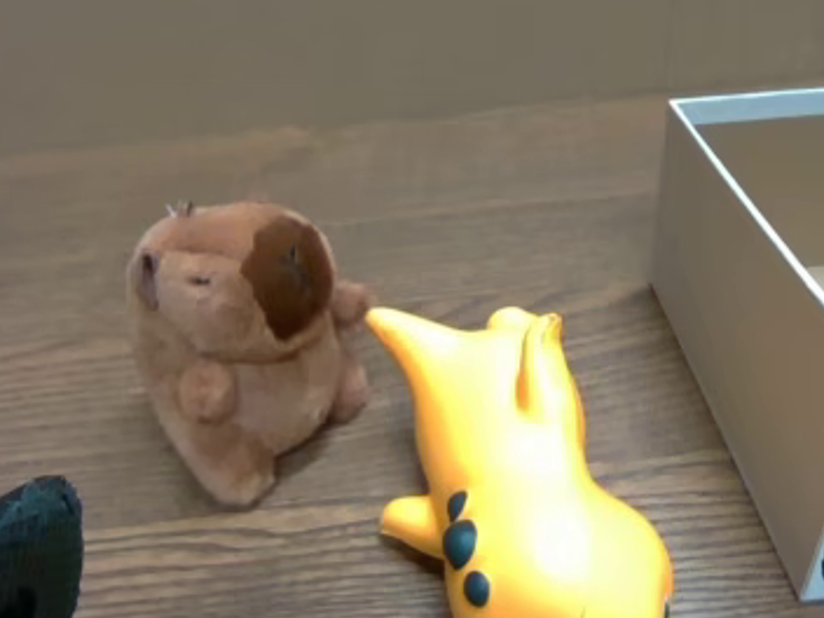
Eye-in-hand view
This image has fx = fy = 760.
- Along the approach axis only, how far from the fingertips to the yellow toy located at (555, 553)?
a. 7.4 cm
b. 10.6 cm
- a. 7.4 cm
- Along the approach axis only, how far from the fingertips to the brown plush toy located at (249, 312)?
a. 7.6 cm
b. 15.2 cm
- b. 15.2 cm
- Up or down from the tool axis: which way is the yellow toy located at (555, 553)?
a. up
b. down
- b. down
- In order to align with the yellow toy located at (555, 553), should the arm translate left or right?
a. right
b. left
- a. right
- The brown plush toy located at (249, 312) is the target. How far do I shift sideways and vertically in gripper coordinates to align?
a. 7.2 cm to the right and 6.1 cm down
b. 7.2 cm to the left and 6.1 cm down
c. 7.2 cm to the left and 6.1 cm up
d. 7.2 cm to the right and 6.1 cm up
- b. 7.2 cm to the left and 6.1 cm down
